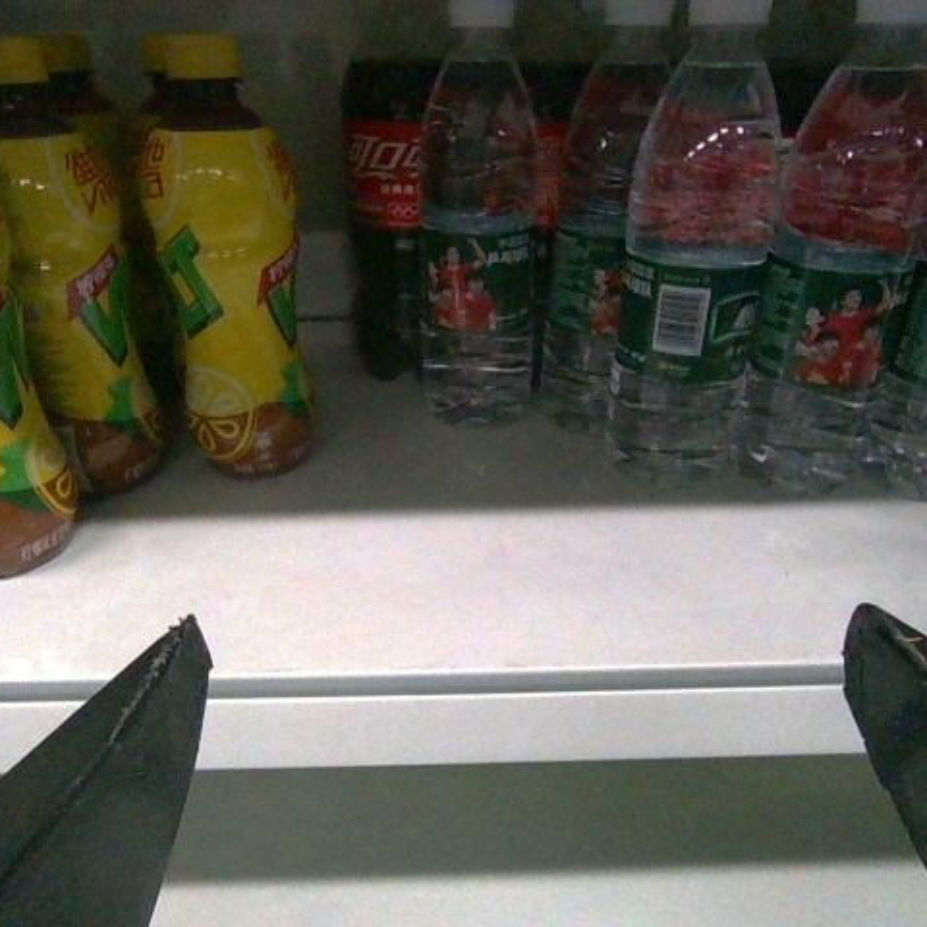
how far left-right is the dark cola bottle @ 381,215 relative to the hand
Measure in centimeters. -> I'd say 5.0 centimeters left.
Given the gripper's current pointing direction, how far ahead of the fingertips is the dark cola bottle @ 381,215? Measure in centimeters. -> The dark cola bottle @ 381,215: 39.8 centimeters.
